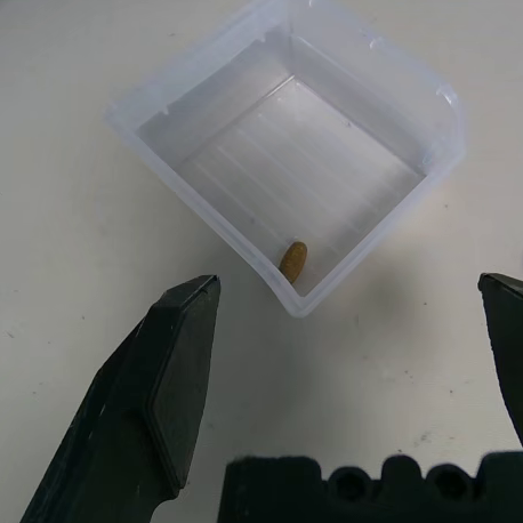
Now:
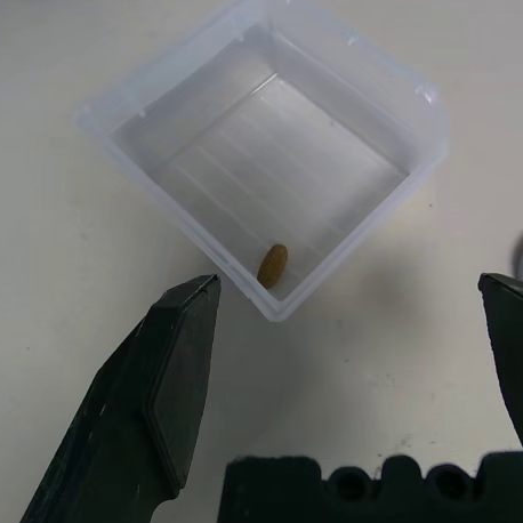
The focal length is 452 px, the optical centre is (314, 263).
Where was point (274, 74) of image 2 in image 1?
[291, 76]
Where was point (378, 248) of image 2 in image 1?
[396, 247]
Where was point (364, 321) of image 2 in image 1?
[383, 318]
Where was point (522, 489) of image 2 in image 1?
on the gripper
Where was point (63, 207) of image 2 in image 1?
[83, 203]
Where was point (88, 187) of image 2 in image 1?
[108, 184]
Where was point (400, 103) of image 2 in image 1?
[417, 105]
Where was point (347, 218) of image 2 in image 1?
[365, 217]
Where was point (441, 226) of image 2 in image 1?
[457, 226]
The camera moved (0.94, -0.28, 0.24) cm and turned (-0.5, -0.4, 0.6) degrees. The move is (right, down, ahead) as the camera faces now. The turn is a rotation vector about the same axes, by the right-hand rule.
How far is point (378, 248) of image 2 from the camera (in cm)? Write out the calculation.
Match in image 1: (396, 247)
Lens distortion: small
Without the rotation = (396, 247) rotated by (0.5, 0.4, -0.6) degrees = (399, 242)
Parallax in x = 399 - 378 = 21 px
Pixels from centre = 399 - 314 = 85 px
Depth = (focal length × move right - pixels from centre × move ahead) / parallax = (452 × 0.94 - 85 × 0.24) / 21 = (424.88 - 20.4) / 21 = 404.48 / 21 = 19.3 cm
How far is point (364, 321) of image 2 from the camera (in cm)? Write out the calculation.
Match in image 1: (383, 318)
Lens distortion: small
Without the rotation = (383, 318) rotated by (0.5, 0.4, -0.6) degrees = (387, 313)
Parallax in x = 387 - 364 = 23 px
Pixels from centre = 387 - 314 = 73 px
Depth = (focal length × move right - pixels from centre × move ahead) / parallax = (452 × 0.94 - 73 × 0.24) / 23 = (424.88 - 17.52) / 23 = 407.36 / 23 = 17.7 cm
